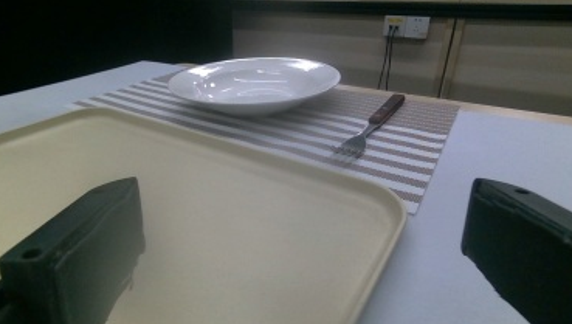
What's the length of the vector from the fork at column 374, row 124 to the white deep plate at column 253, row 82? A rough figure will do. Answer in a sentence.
The estimated distance from the white deep plate at column 253, row 82 to the fork at column 374, row 124 is 197 mm.
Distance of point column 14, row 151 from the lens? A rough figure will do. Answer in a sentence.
In this image, the depth of point column 14, row 151 is roughly 313 mm.
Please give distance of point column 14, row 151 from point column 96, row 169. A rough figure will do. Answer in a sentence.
Measured point to point, point column 14, row 151 and point column 96, row 169 are 108 mm apart.
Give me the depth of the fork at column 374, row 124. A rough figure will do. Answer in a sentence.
Seen from the camera, the fork at column 374, row 124 lies at a depth of 360 mm.
